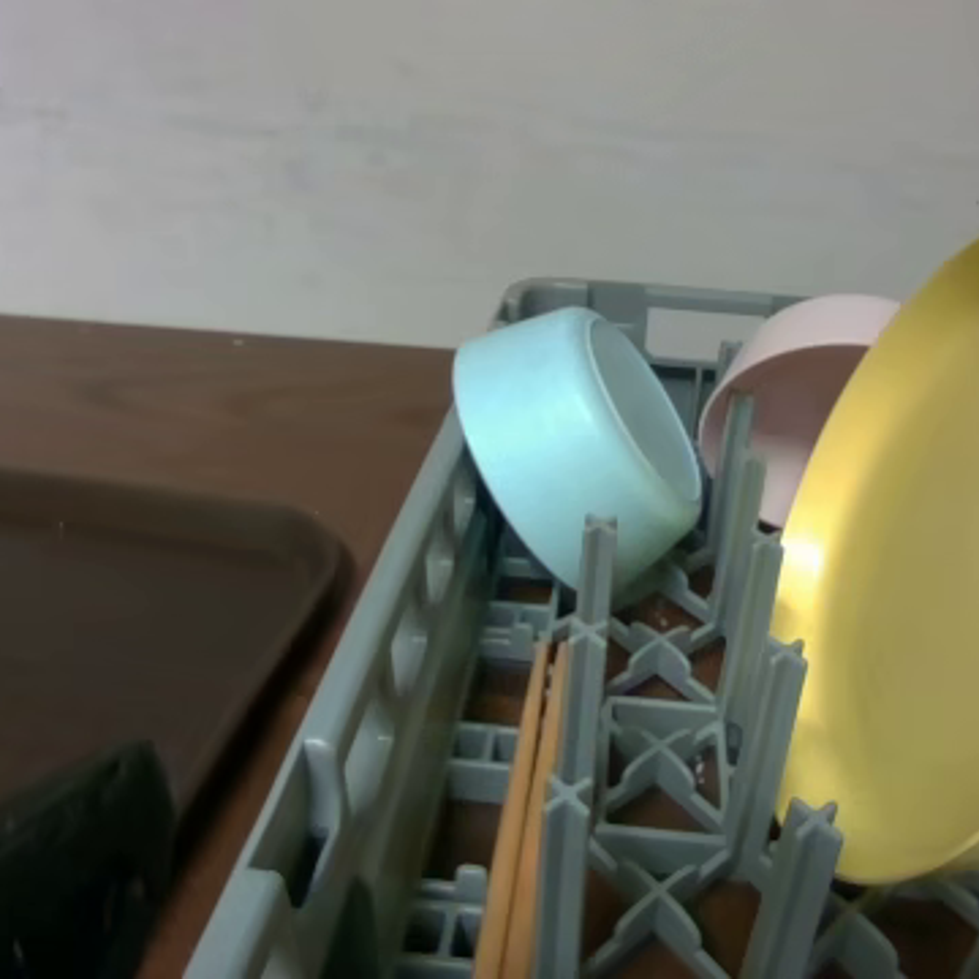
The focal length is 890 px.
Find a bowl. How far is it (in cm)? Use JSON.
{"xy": [575, 431], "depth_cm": 30.2}
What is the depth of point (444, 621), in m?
0.29
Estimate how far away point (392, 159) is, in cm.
55.4
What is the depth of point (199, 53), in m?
0.53
